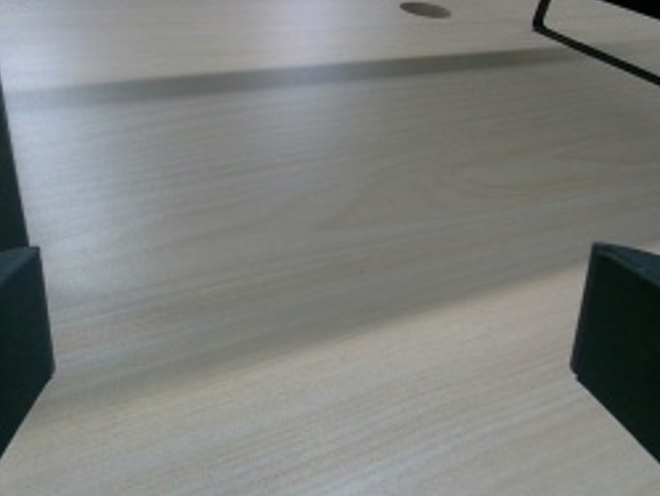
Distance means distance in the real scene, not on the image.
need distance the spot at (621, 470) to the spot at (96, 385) 0.142 meters
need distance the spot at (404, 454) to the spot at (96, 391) 0.083 meters
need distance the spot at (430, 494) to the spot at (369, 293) 0.072 meters
